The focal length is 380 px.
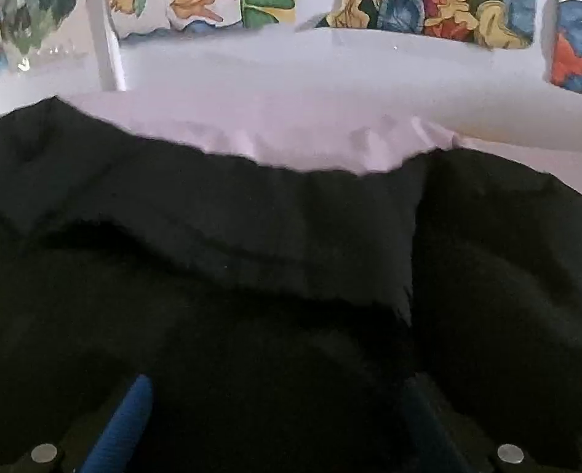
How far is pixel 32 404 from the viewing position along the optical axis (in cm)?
10.0

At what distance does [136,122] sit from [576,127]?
471 millimetres

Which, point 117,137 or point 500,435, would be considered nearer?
point 500,435

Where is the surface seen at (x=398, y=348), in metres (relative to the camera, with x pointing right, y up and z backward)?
(0.040, -0.041, -0.131)

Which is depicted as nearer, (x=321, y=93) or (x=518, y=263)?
(x=518, y=263)

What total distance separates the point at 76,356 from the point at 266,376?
0.234 feet

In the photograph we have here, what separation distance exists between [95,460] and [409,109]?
0.42m

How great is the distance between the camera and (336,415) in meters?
0.11

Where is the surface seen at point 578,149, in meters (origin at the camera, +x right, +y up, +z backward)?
(0.328, 0.109, -0.332)

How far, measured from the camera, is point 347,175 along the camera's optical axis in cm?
20.4

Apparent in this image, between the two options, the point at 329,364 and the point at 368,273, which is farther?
the point at 368,273

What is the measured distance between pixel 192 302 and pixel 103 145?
136 millimetres

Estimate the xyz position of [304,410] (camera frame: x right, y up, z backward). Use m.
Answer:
(0.005, -0.054, -0.110)

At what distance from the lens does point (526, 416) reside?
0.10 meters

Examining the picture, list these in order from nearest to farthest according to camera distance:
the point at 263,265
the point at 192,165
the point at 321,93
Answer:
the point at 263,265 → the point at 192,165 → the point at 321,93

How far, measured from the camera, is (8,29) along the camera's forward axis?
1.567 feet

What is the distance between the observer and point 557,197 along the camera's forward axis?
0.17m

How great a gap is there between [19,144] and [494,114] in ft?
1.53

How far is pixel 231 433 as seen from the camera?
4.03 inches

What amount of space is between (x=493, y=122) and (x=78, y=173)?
398 mm

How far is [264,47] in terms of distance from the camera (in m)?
0.41

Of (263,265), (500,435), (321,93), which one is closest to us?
(500,435)

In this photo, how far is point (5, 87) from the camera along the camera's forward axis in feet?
1.84
